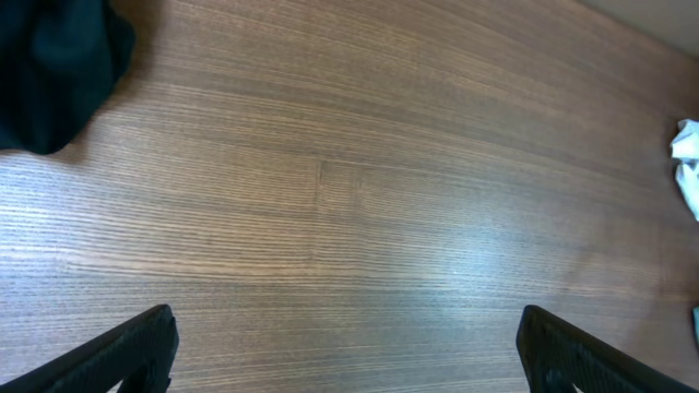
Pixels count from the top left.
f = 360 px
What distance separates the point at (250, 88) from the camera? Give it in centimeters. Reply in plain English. It's about 28.0 centimetres away.
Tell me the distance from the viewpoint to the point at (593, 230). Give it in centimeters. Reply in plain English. 41.8 centimetres or so.
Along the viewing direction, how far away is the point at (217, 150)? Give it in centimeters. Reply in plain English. Depth: 26.4 centimetres.
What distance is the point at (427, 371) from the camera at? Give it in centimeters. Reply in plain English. It's roughly 30.6 centimetres from the lens.
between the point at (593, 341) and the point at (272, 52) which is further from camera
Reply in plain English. the point at (272, 52)
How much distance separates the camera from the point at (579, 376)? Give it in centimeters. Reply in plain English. About 7.1 centimetres from the camera.
